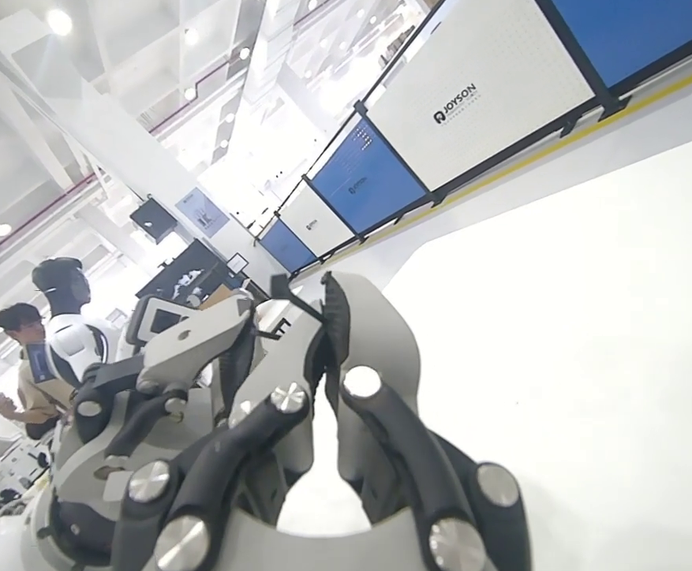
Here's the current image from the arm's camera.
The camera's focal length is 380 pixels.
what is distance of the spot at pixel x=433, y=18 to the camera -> 90.6 in
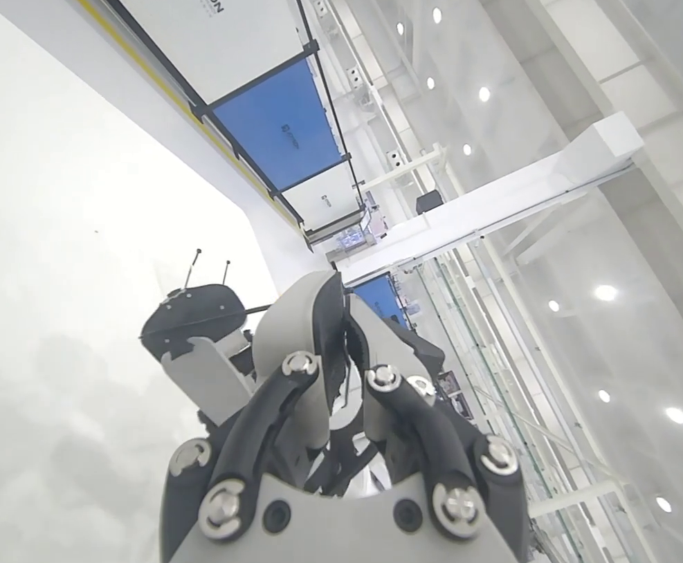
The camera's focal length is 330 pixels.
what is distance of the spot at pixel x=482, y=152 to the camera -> 179.9 in
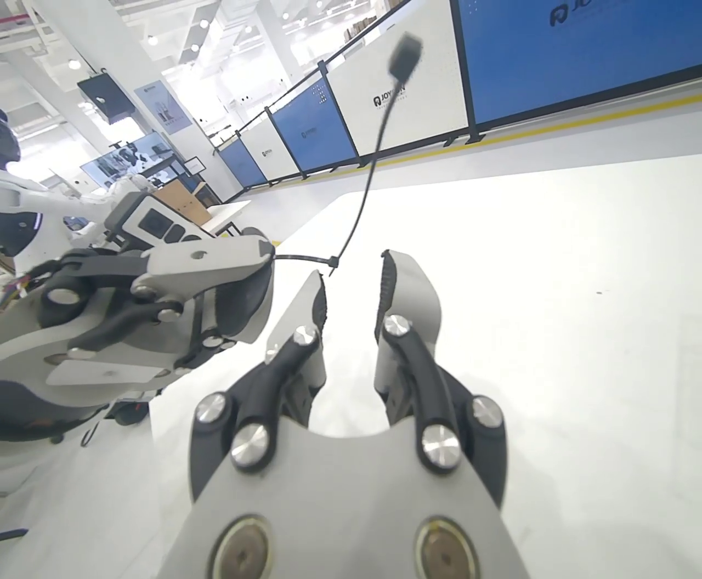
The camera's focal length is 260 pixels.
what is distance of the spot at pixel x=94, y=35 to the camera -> 134.3 in
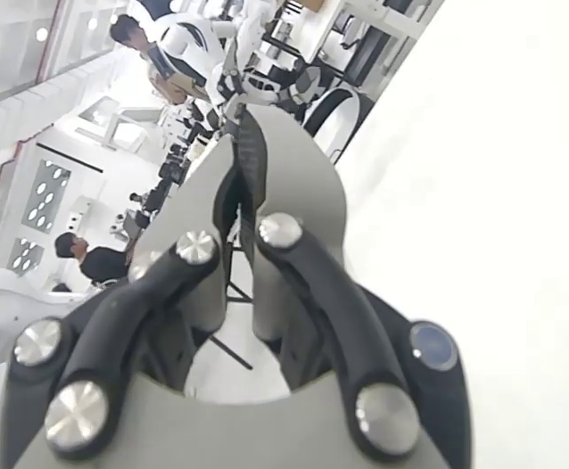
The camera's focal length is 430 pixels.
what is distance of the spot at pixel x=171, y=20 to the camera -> 60.2 in
